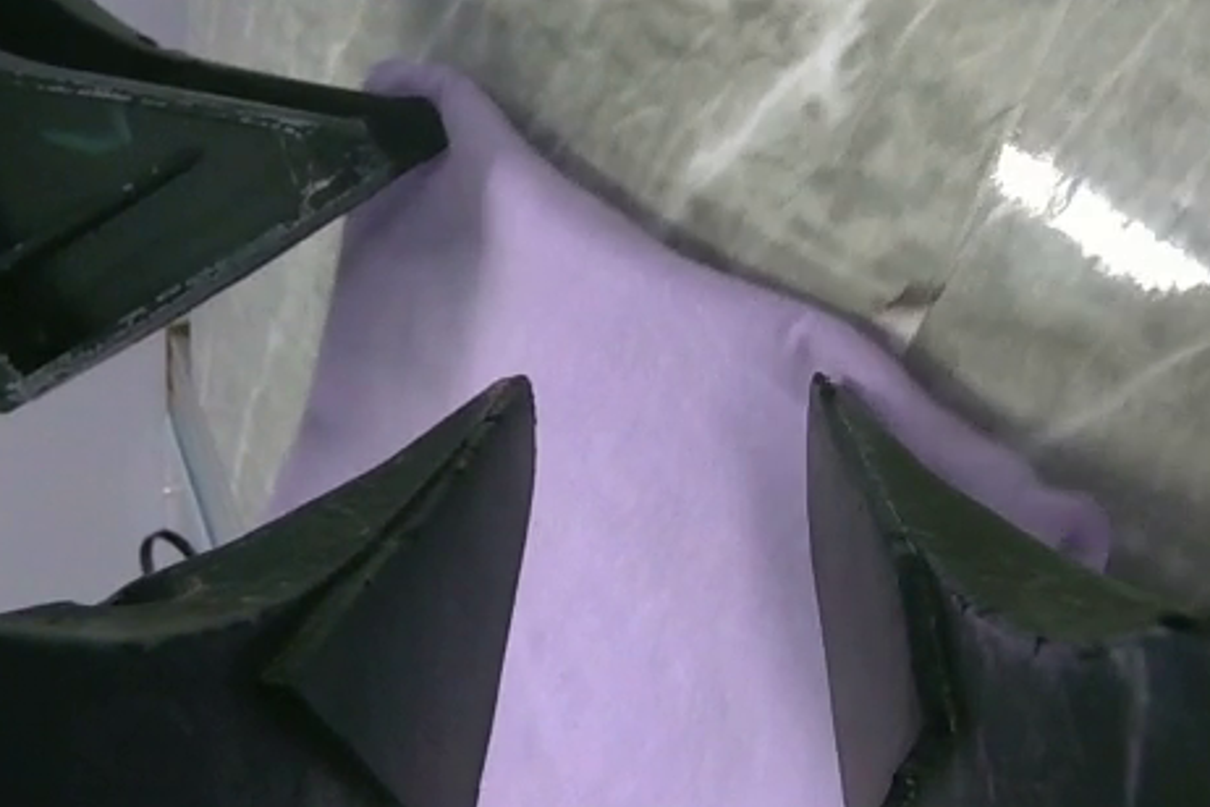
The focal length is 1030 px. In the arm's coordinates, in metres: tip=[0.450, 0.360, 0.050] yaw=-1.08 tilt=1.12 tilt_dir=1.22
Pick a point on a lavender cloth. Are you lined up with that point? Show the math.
Lavender cloth: at (663, 776)
Spot straight below the gripper: (828, 374)
Offset right in the image: about -0.031 m
Offset up in the image: about -0.083 m
Image right, in the arm's axes = (cos(yaw), sin(yaw)) = (cos(-1.08), sin(-1.08)) = (0.471, -0.882)
Image up, in the arm's axes = (-sin(yaw), cos(yaw)) = (0.882, 0.471)
Move = offset right * image right + offset up * image up = -0.031 * (0.471, -0.882) + (-0.083) * (0.882, 0.471) = (-0.088, -0.012) m
New position = tip + move = (0.450, 0.360) + (-0.088, -0.012) = (0.362, 0.348) m
Distance to move = sqrt((-0.088)^2 + (-0.012)^2) = 0.089 m
Lined up (within 0.02 m)? 0.089 >= 0.02, so no
